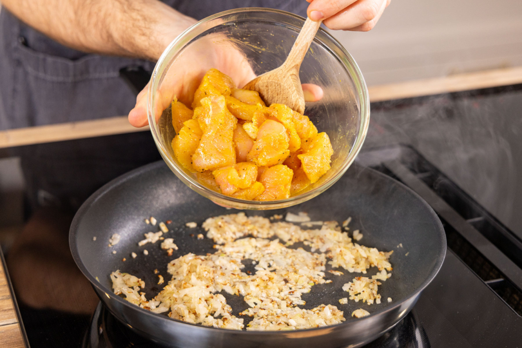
> Is it more than 7.7 inches from the camera to the bowl rim @ [257, 204]?
yes
> Camera-to-seasoned chicken chunk @ [215, 136] range? (Unit: inches)
about 19.5 inches
> Quick one: depth of the spot at pixel [230, 19]? (Unit: inches)
about 20.9 inches
> Tell me how far into the scene the glass bowl @ [263, 58] sits, measured from the camera. (Unit: inches)
about 22.2 inches
